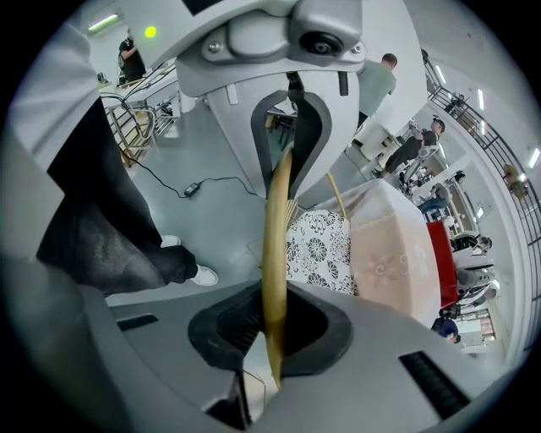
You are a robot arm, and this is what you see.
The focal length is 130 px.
Q1. Which is farther from the spot the photo was taken from, the spot at <232, 119> or the spot at <177, 200>?
A1. the spot at <177, 200>

Q2. how far between the spot at <343, 159> and the spot at <208, 120>
Measure in centimetres.
A2. 209.0 centimetres

Q3. Can you tell how far the spot at <243, 182> is from the camera? Measure in centimetres.
A3. 105.8 centimetres

Q4. What distance is there between the spot at <177, 200> and the spot at <309, 146>? Measure in centimetres.
A4. 101.1 centimetres

Q5. The spot at <190, 282> is how far from the spot at <243, 182>? Measure in centimetres.
A5. 83.6 centimetres

Q6. Would you say the spot at <309, 146> is behind the spot at <343, 159>, depth-wise, from the camera's view? (Y/N)
A6. N

Q7. Given 270 centimetres, is the spot at <208, 120> nearer the camera than that? (Y/N)
A7. Y

